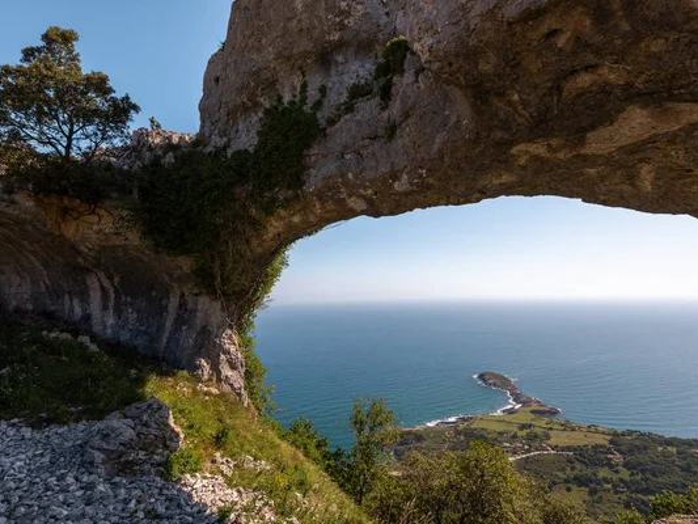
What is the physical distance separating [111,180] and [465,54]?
45.6 feet

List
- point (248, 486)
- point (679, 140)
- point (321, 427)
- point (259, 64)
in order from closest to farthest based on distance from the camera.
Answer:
point (679, 140)
point (248, 486)
point (259, 64)
point (321, 427)

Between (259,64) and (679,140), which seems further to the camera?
(259,64)

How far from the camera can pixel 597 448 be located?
209 ft

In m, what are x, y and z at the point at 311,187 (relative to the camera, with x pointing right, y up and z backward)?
(-1.39, 2.71, -12.15)

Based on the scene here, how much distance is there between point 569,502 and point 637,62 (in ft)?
105

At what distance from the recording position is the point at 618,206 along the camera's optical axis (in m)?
9.26

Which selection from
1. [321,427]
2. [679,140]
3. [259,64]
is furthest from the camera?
[321,427]

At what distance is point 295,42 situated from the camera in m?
13.1

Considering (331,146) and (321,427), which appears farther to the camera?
(321,427)

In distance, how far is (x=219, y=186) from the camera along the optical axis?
14.1 meters

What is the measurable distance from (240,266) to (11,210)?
30.1 ft

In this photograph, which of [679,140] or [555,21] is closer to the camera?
[555,21]

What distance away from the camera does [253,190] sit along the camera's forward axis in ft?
44.4

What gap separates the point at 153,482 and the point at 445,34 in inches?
448

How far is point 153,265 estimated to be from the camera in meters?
15.4

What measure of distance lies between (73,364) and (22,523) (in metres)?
7.28

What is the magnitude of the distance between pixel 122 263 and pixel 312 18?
13.5m

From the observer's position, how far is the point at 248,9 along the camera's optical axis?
47.0ft

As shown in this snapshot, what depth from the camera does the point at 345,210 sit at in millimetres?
12523

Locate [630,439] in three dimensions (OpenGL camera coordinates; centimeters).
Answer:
(5898, -3713, -6925)

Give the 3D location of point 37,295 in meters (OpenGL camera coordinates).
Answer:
(-15.08, -1.60, -16.15)

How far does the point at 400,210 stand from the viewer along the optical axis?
11.4 m
